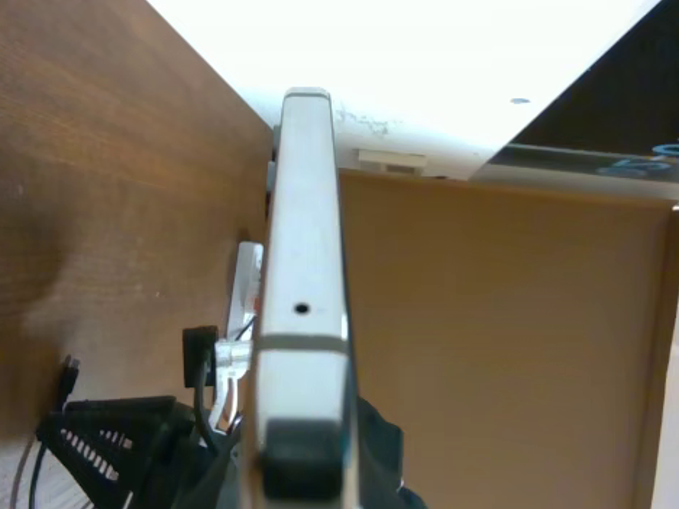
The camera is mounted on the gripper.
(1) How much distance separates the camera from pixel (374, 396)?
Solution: The depth is 1048mm.
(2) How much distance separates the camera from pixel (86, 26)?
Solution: The depth is 305mm.
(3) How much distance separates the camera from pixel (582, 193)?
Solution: The depth is 1026mm.
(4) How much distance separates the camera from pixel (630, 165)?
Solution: The depth is 900mm.
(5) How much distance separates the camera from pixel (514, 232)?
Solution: The depth is 1030mm.
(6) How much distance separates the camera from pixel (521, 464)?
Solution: The depth is 997mm.
